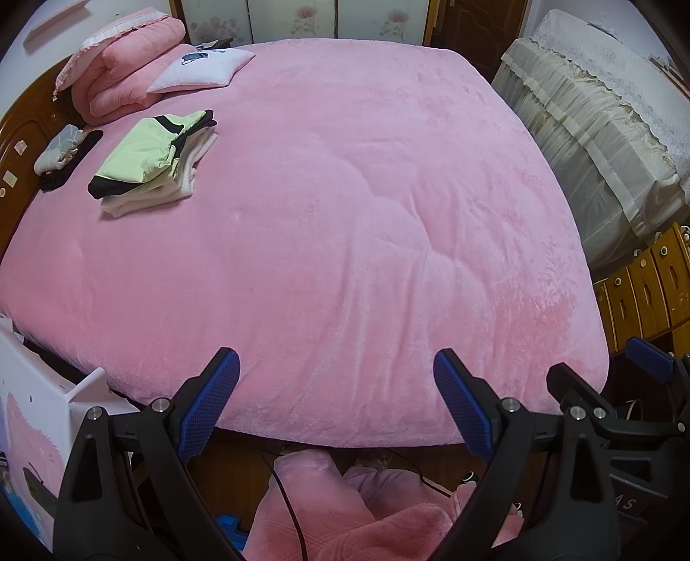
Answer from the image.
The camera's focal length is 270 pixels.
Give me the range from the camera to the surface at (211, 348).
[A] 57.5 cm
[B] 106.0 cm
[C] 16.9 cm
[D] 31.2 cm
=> [D] 31.2 cm
